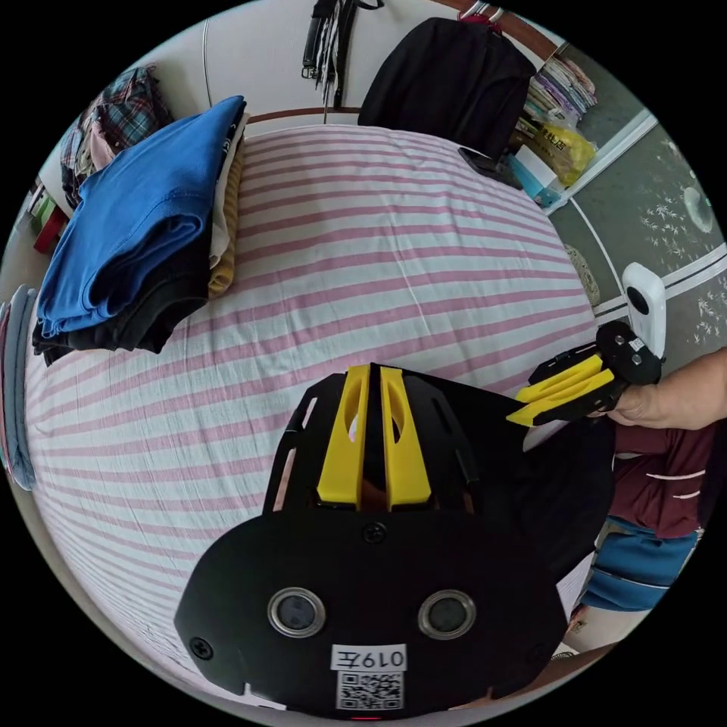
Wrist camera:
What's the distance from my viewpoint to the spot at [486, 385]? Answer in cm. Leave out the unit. 26.0
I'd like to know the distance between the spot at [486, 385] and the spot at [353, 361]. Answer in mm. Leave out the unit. 180
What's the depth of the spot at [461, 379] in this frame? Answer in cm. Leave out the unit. 25.3
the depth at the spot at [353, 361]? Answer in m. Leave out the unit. 0.230
